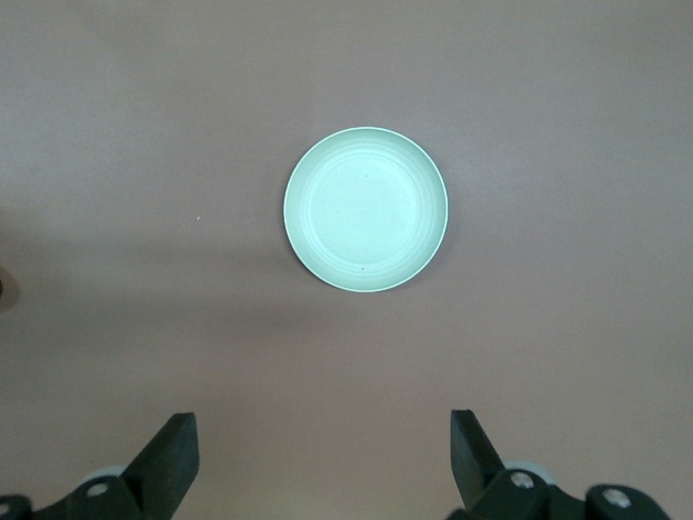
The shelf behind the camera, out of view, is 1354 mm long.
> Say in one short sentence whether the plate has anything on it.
The plate is empty.
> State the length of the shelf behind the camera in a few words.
1354 mm
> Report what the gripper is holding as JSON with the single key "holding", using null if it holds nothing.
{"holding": null}
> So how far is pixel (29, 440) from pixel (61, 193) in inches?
15.4
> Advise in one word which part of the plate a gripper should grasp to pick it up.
Rim
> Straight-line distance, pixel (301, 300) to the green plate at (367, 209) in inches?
6.4
